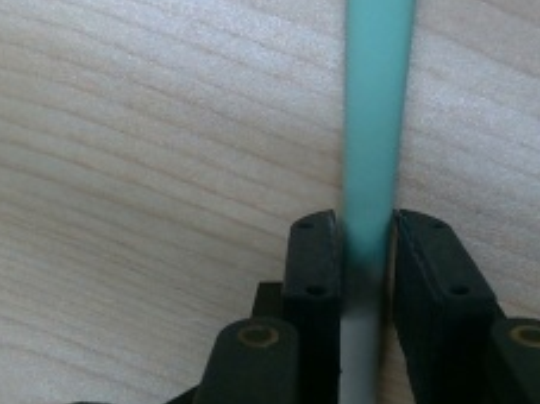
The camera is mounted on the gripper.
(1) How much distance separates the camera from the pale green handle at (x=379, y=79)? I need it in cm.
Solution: Somewhere near 8.6 cm.
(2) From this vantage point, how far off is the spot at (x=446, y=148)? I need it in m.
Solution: I'd estimate 0.106 m.
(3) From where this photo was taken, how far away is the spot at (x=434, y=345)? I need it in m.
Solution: Roughly 0.070 m.
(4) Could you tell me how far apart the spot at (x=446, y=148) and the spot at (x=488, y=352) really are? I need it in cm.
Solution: The distance is about 5.2 cm.
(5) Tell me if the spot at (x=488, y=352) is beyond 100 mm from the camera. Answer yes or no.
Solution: No.
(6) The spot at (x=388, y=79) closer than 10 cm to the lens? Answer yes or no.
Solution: Yes.
